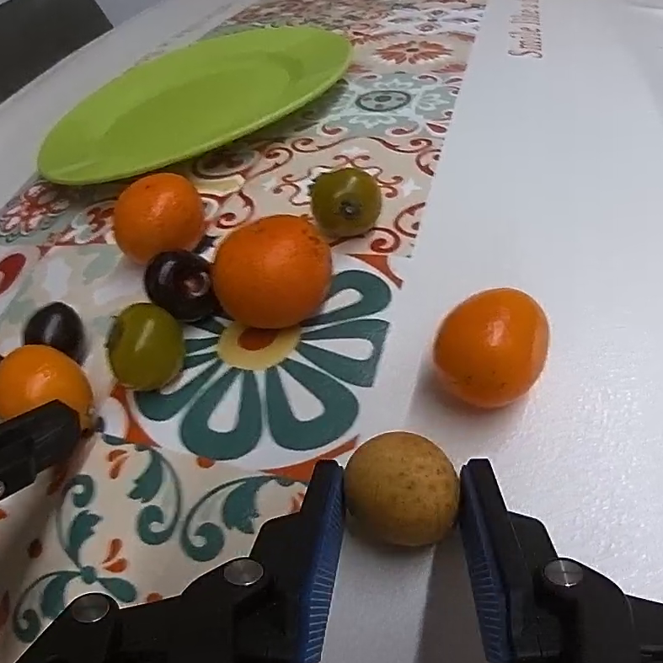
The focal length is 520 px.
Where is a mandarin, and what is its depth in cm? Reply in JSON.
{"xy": [275, 265], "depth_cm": 15.0}
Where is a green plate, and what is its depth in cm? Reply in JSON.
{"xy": [185, 102], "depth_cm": 30.8}
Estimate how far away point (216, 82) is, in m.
0.324
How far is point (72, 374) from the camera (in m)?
0.142
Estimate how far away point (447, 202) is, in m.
0.210
